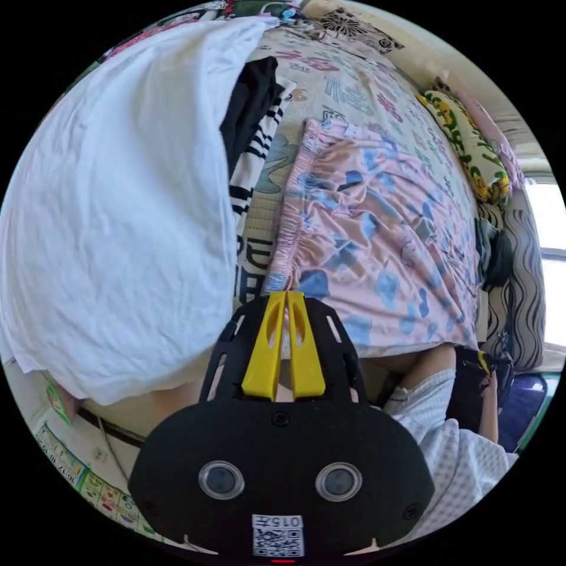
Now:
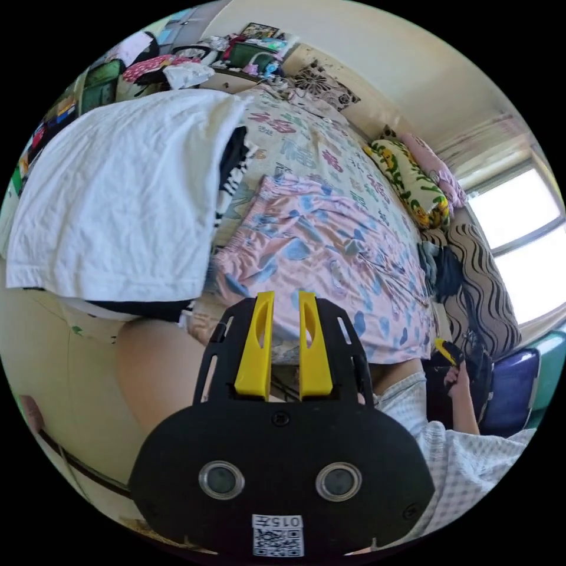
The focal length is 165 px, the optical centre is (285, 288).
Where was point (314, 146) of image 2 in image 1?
[365, 88]
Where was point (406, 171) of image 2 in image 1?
[466, 132]
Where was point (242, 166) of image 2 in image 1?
[275, 112]
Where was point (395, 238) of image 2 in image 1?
[459, 213]
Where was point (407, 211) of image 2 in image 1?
[466, 177]
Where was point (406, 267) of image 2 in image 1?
[465, 252]
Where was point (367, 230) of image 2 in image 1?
[435, 203]
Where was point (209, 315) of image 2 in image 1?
hidden
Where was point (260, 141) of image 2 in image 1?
[296, 79]
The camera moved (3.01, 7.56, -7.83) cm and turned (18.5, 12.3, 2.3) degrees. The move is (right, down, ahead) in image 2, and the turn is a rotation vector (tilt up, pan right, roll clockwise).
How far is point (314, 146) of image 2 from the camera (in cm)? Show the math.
Match in image 1: (365, 88)
Lens distortion: too large to triangulate
Depth ≈ 52.8 cm
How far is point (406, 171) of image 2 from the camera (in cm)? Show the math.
Match in image 1: (466, 132)
Lens distortion: too large to triangulate
Depth ≈ 88.4 cm
